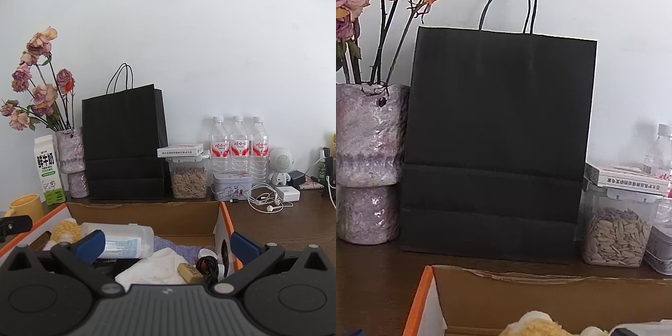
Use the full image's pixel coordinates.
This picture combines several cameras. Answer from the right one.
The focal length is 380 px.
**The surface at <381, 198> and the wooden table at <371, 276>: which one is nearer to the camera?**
It looks like the wooden table at <371, 276> is nearer.

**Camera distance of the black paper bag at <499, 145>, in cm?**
52cm, roughly.

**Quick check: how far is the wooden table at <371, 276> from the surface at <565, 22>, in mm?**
About 498mm, straight-line.

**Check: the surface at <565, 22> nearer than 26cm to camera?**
No

